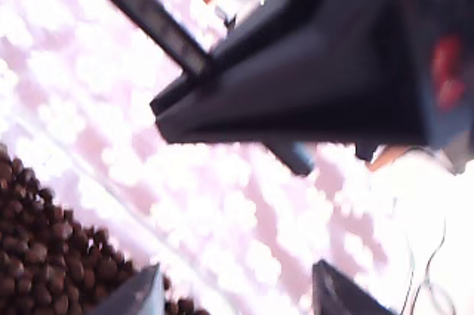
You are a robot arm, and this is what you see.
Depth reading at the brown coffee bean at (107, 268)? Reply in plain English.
Depth: 34.6 cm.

